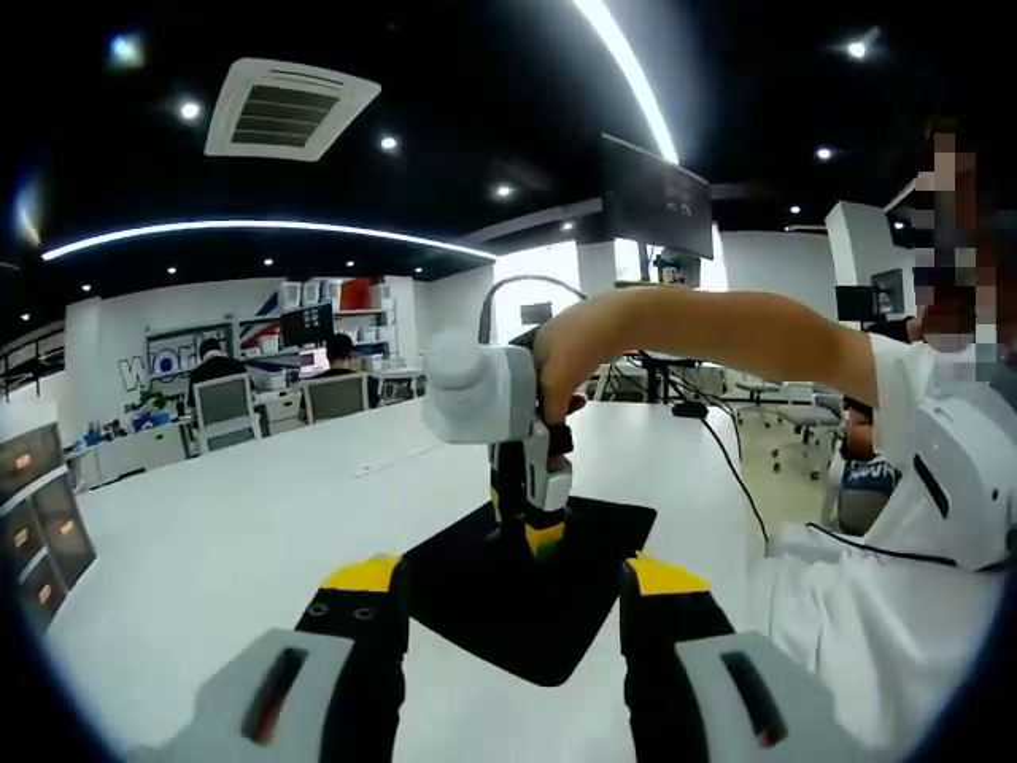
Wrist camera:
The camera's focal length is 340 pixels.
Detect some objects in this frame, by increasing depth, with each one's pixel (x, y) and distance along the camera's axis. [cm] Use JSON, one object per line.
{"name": "black square mat", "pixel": [482, 590], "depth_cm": 25.5}
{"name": "black monitor", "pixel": [649, 199], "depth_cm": 86.9}
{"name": "white office chair", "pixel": [326, 398], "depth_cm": 190.6}
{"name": "black monitor", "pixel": [301, 326], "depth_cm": 256.5}
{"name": "black monitor", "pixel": [533, 313], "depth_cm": 528.9}

